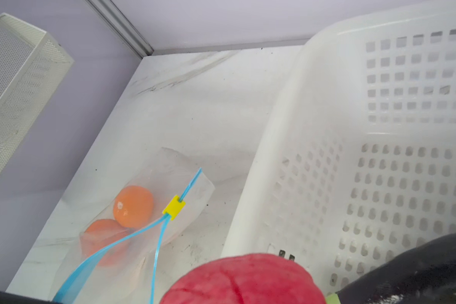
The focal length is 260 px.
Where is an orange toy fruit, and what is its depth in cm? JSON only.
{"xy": [133, 201], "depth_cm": 36.2}
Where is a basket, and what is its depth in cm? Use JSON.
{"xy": [433, 100], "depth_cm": 21.2}
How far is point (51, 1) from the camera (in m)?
0.511
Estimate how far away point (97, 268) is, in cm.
16.6
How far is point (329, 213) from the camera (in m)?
0.239
